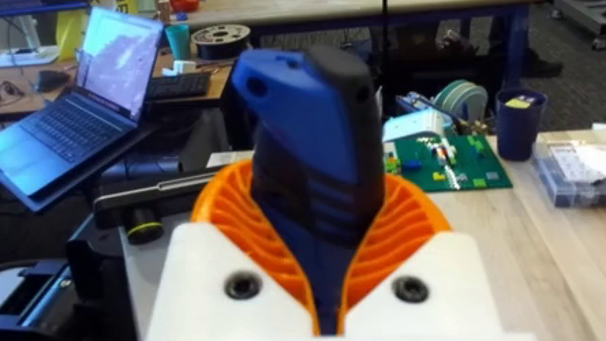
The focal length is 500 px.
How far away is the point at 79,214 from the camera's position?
230.9cm

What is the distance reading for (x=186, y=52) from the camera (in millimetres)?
1669

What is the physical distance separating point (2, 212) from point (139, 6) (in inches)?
46.26

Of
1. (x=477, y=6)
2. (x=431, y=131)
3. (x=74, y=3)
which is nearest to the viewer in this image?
(x=431, y=131)

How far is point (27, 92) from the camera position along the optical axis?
1541 millimetres

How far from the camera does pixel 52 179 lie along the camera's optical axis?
36.10 inches

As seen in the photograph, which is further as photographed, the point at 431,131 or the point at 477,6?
the point at 477,6

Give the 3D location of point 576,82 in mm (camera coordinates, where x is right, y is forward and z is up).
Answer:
(1639, 2942, 528)

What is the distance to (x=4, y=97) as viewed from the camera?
1.527m

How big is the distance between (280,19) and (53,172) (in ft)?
4.429

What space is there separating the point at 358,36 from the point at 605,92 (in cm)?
148.7

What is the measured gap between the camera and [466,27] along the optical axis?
3003mm

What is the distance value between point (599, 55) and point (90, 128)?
10.953ft

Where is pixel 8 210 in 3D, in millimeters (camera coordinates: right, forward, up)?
(-1388, 2390, -189)

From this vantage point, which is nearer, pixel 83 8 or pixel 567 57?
pixel 83 8

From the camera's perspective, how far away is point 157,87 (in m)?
1.464

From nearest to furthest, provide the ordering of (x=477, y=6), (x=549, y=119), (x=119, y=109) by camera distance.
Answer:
1. (x=119, y=109)
2. (x=477, y=6)
3. (x=549, y=119)

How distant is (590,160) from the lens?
736mm

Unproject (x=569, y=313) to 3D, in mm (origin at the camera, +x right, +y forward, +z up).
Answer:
(296, 555, -158)

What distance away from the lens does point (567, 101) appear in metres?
2.753

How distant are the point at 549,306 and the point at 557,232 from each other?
5.39 inches

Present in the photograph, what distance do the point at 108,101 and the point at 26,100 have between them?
58.2 centimetres

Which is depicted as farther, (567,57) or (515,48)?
(567,57)
